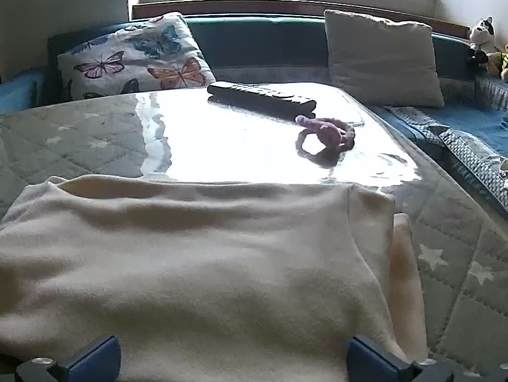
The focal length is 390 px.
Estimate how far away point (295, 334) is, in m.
0.17
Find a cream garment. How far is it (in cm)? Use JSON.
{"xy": [234, 295], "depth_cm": 18.1}
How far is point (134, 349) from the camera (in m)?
0.16
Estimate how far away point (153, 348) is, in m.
0.16
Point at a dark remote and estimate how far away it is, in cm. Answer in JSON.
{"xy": [252, 97], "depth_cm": 50.2}
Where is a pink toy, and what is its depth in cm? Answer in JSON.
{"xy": [336, 135], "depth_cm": 37.2}
